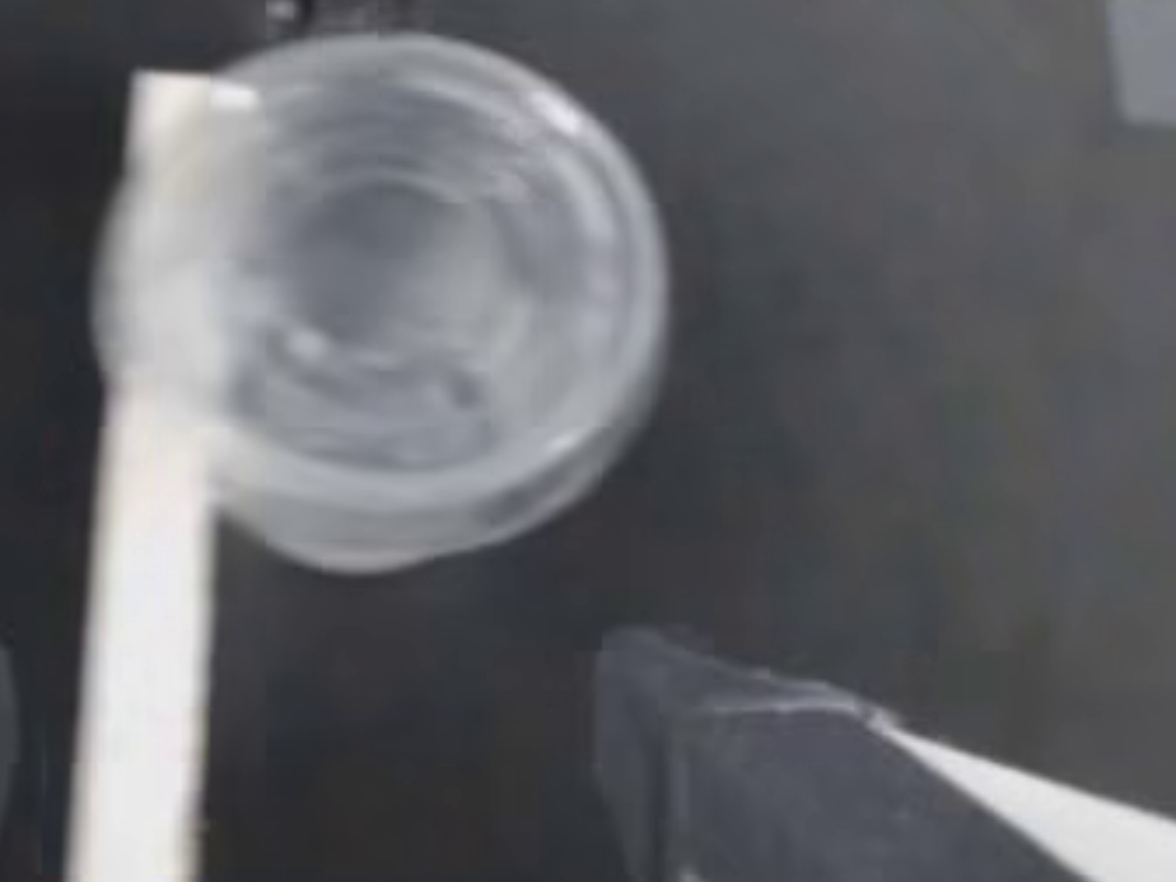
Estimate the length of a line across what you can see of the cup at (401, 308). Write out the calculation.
Real span ≈ 4.4 cm
Edge pixels: (194, 144), (605, 470)
Span in pixels = √((605 - 194)² + (470 - 144)²) = 525 px
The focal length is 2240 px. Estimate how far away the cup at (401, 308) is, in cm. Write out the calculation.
Distance = focal length × real span / span in pixels = 2240 × 4.4 / 525 = 18.8 cm
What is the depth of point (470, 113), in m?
0.188
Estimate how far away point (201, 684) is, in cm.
20.6
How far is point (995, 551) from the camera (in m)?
0.217
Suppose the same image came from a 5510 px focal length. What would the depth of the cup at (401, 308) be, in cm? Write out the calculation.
Distance = focal length × real span / span in pixels = 5510 × 4.4 / 525 = 46.2 cm
